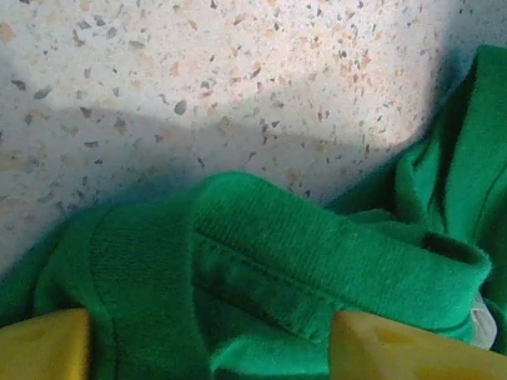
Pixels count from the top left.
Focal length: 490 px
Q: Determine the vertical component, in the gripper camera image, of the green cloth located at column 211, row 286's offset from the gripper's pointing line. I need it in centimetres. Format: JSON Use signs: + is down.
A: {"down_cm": -0.7}
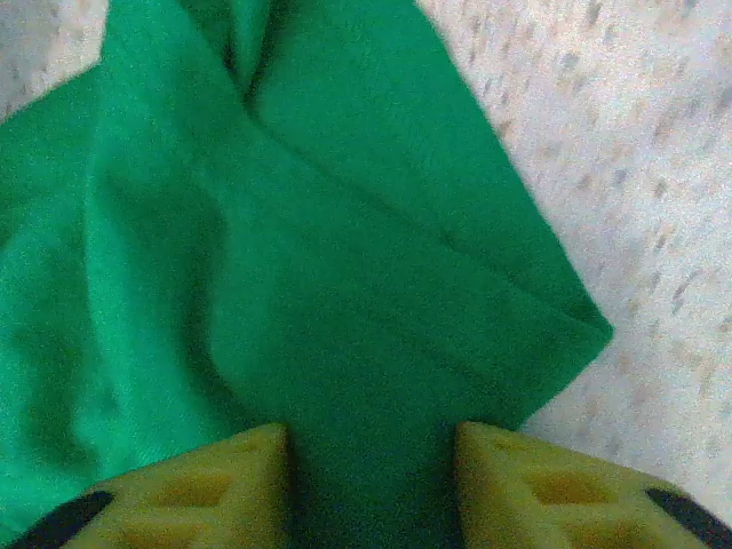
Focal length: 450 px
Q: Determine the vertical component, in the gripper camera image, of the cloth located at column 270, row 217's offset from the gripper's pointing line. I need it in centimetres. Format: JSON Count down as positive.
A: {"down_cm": -3.8}
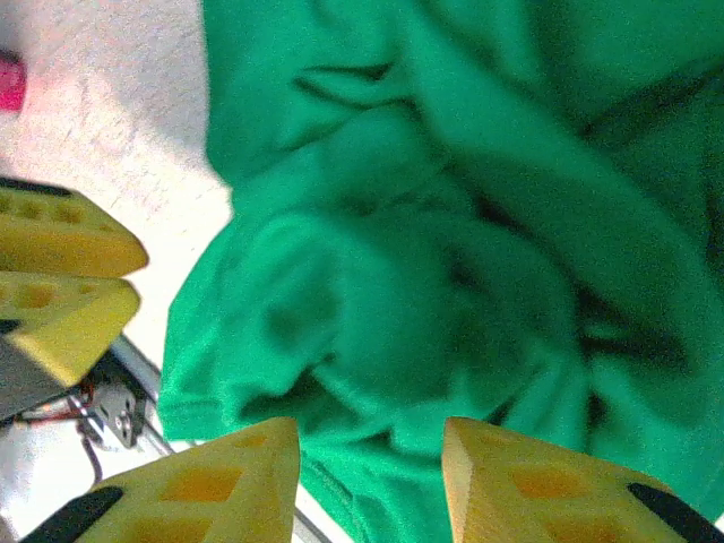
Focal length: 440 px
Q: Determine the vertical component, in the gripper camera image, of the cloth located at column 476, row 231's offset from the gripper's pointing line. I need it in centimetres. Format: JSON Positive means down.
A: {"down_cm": -3.3}
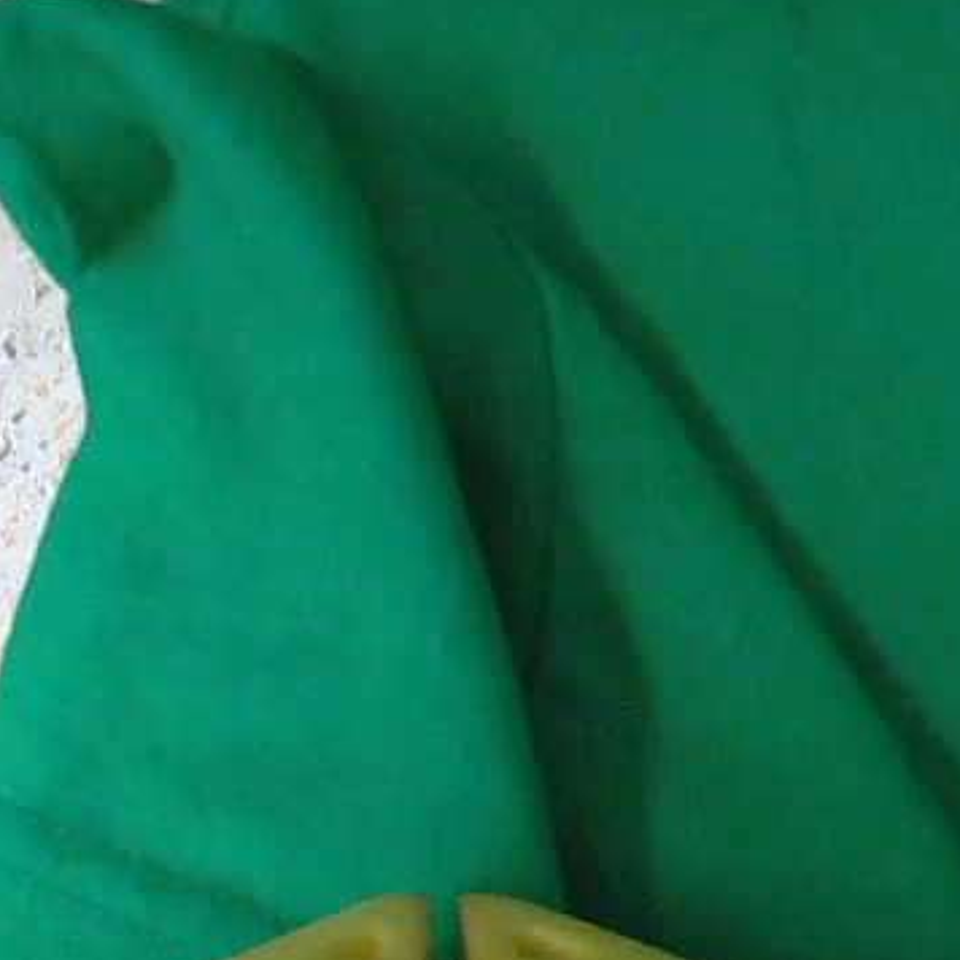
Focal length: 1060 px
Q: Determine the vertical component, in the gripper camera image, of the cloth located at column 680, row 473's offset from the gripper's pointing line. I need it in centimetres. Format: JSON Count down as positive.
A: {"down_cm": -2.5}
